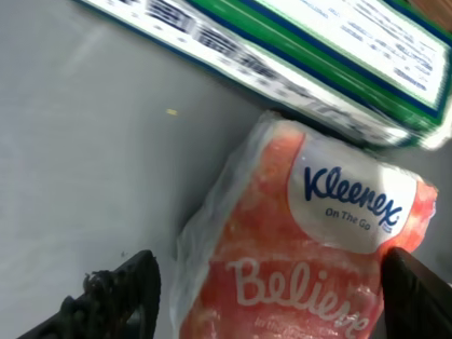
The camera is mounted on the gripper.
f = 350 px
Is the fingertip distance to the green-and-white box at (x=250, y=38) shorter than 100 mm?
yes
